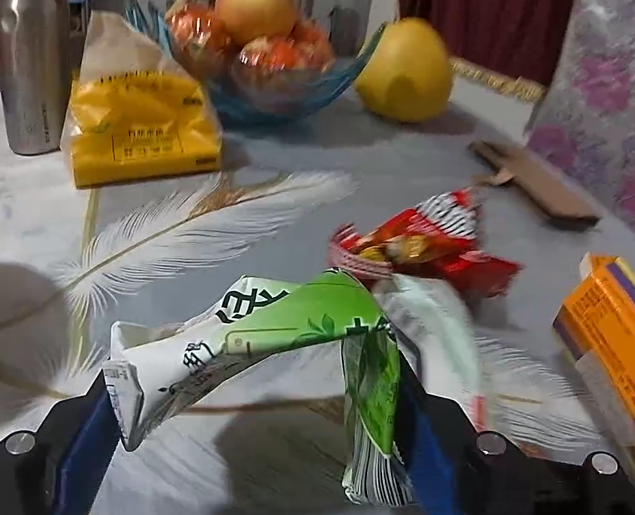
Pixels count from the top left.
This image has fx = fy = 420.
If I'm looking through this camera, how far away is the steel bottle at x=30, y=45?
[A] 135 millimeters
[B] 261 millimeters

B

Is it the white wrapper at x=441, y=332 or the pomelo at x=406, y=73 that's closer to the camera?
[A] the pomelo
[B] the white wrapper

B

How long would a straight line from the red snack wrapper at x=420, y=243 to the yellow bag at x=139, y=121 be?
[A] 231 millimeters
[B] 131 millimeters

A

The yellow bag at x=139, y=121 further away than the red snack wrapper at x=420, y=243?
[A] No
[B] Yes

B

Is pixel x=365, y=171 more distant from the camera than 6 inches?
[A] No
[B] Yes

B

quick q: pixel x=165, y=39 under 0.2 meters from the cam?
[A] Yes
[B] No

B

